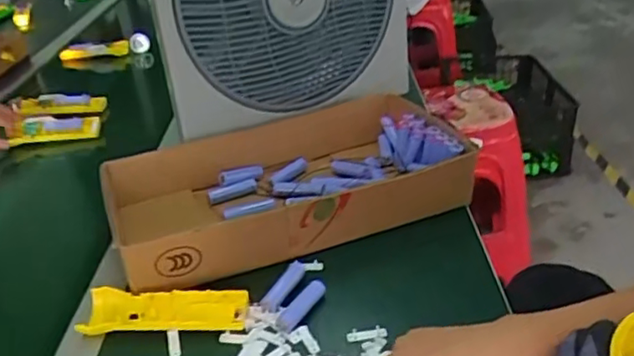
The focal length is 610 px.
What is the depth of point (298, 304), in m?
0.603
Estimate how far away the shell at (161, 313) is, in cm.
61.4
